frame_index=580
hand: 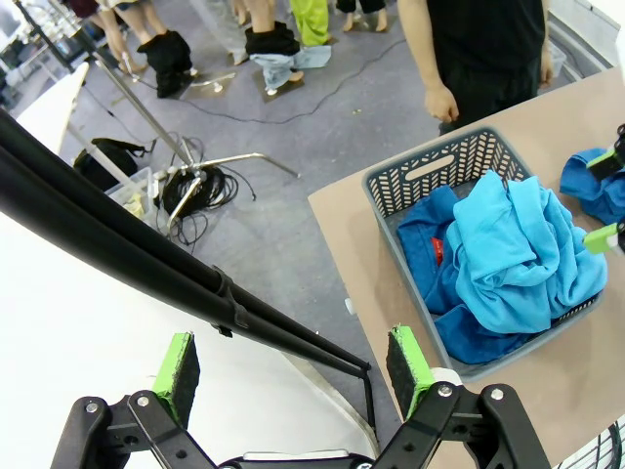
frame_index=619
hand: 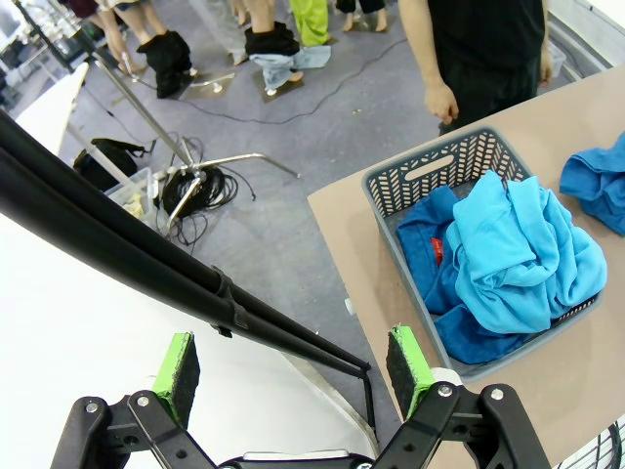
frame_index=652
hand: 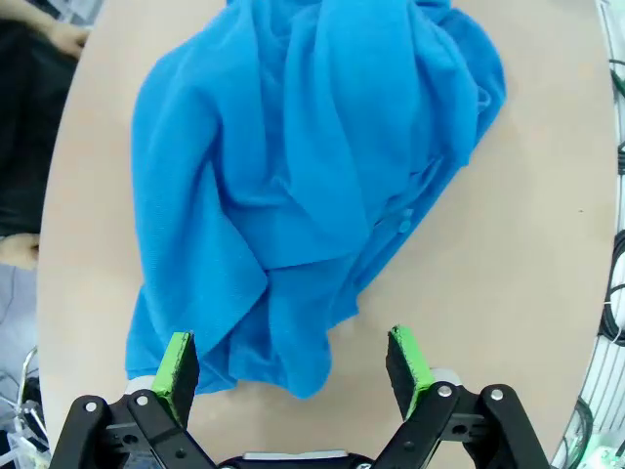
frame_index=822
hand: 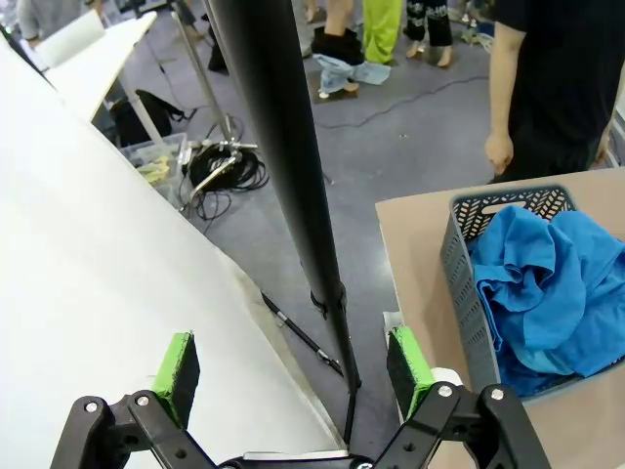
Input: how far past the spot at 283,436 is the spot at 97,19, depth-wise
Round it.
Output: approximately 0.5 metres
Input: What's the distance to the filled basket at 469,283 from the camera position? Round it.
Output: approximately 0.4 metres
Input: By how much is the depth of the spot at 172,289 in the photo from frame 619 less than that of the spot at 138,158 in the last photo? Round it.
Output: 1.7 metres
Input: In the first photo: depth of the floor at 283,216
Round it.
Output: approximately 1.7 metres
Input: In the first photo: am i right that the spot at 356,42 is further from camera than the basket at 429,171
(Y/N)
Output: Y
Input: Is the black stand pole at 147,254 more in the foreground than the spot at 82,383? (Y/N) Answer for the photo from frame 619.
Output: Y
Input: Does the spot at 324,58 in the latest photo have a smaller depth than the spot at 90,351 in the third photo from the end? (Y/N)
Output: N
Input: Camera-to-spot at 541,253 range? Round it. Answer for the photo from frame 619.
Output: approximately 0.4 metres
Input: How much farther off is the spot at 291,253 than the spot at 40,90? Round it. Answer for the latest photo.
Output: approximately 1.0 metres
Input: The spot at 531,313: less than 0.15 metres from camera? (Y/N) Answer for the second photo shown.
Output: N
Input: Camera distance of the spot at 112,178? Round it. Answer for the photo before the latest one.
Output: approximately 0.3 metres
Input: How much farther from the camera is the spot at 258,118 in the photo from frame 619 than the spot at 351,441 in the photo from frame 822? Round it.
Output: 0.8 metres
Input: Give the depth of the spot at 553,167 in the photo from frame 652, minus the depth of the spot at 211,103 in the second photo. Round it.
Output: -2.0 metres
